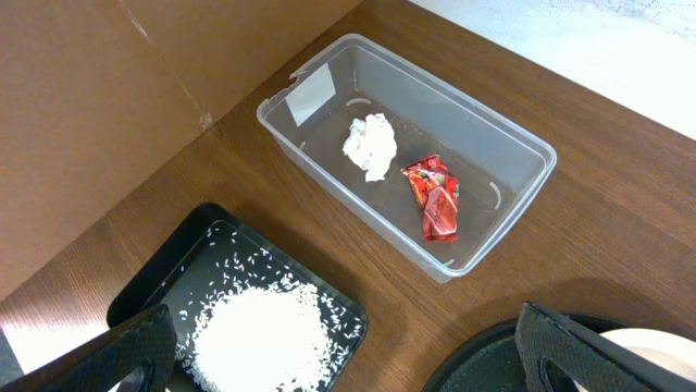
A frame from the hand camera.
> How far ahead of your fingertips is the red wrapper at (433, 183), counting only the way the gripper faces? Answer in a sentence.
To be level with the red wrapper at (433, 183), the gripper must still advance 333 millimeters.
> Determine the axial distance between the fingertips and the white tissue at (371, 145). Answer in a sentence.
Along the gripper's pointing direction, the white tissue at (371, 145) lies ahead of the fingertips by 395 millimeters.
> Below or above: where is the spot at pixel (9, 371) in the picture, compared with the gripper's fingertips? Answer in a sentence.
The spot at pixel (9, 371) appears below the gripper's fingertips in the picture.
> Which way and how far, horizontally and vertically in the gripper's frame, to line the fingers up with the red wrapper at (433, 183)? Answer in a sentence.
To line the gripper up with the red wrapper at (433, 183) in its own frame, it should move 104 millimeters right and 107 millimeters down.
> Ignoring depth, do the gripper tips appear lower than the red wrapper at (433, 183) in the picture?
Yes.
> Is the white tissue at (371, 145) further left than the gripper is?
No
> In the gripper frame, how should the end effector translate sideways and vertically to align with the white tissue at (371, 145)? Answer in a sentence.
The sideways and vertical offset from the gripper's axis to the white tissue at (371, 145) is 29 millimeters right and 77 millimeters down.
